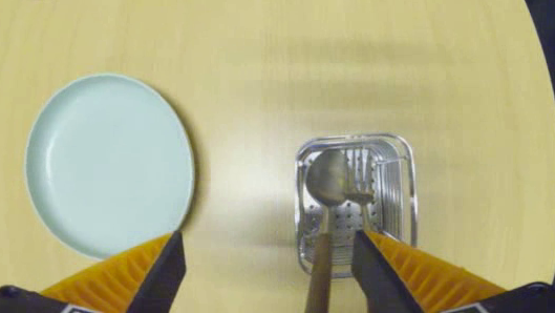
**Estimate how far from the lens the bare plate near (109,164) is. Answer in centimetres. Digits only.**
32.6

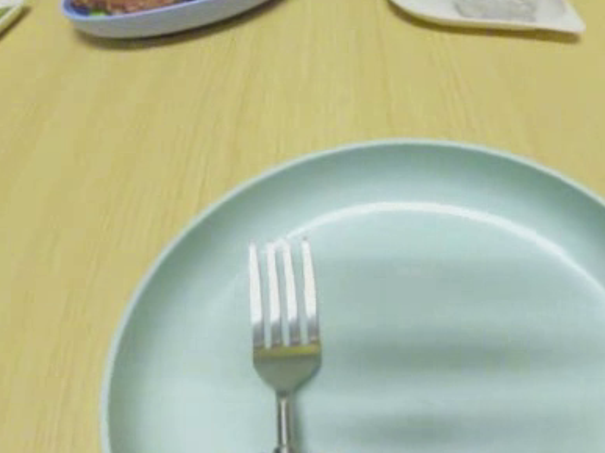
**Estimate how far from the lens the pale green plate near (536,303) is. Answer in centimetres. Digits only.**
17.8

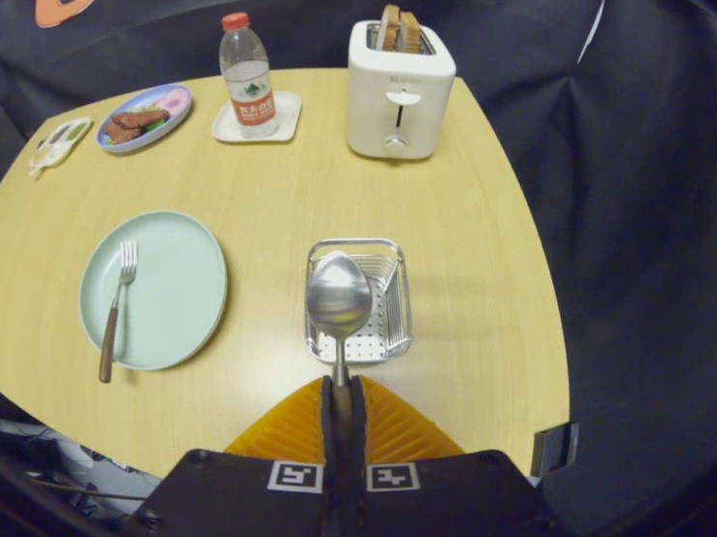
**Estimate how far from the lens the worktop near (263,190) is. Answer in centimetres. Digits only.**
38.9

